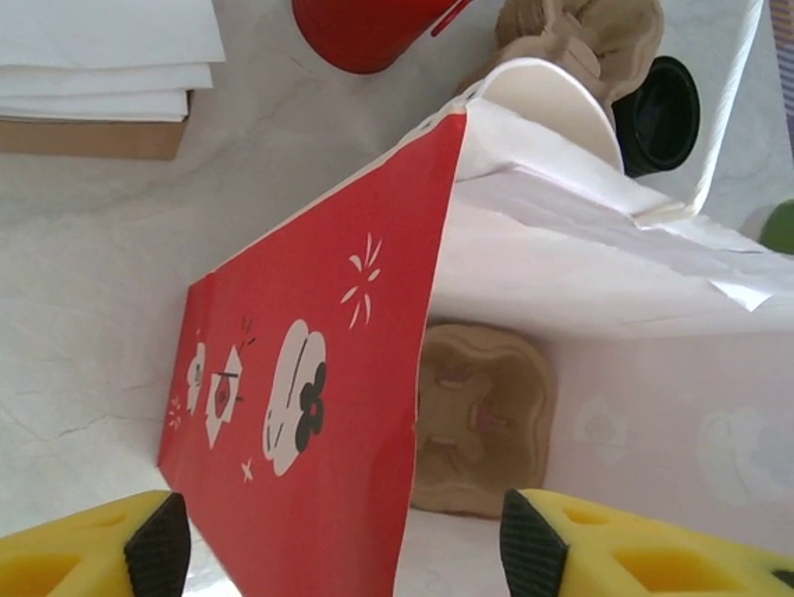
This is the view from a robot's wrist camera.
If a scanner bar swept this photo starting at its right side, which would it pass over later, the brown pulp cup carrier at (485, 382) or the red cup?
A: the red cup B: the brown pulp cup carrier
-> A: the red cup
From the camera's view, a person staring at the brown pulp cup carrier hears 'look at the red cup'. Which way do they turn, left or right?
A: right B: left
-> B: left
